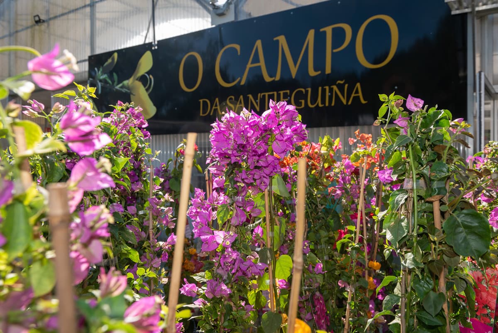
[INFO] the magenta bougainvillea flower at column 82, row 131_width (meters): 0.06
[INFO] depth reading for the plant stem at column 414, row 195 (meters): 1.35
[INFO] the green leaf at column 468, row 233 est. width (meters): 0.10
[INFO] the bamboo stake at column 365, row 231 width (meters): 0.01
